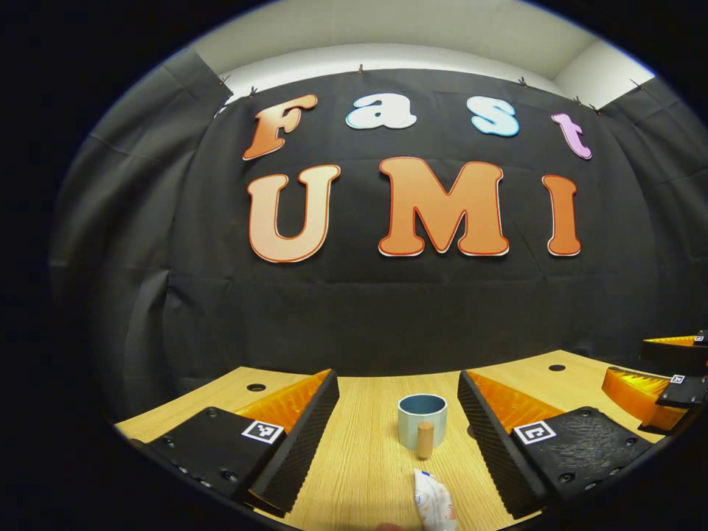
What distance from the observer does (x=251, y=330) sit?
0.68 metres

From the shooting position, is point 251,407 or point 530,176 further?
point 530,176

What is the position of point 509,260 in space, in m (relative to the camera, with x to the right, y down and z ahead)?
(0.439, -0.019, 0.567)

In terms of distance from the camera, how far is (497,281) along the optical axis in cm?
57.5

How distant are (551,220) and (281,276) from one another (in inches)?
33.92

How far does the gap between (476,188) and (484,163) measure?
114 mm

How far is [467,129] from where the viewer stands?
0.59 meters

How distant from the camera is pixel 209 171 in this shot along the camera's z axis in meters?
0.72

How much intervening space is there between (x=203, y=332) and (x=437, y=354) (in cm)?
76.4

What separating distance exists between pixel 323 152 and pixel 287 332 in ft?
2.06

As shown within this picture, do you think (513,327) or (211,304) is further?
(211,304)

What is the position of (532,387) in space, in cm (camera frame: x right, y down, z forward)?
(41.3, 33.9, 37.0)

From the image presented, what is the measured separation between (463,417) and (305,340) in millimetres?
483

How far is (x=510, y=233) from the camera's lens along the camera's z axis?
565 millimetres

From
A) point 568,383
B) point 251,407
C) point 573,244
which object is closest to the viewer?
point 251,407

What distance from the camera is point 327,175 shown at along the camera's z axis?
2.121 ft

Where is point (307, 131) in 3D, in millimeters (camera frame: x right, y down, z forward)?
(-177, -508, 669)

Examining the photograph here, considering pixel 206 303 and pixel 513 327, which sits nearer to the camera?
pixel 513 327

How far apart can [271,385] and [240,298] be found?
12.33 inches

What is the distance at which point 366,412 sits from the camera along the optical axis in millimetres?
416

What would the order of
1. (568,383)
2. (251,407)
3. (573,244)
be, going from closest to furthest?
(251,407)
(568,383)
(573,244)

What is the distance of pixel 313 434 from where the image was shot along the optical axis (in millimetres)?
86

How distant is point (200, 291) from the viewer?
0.68 m
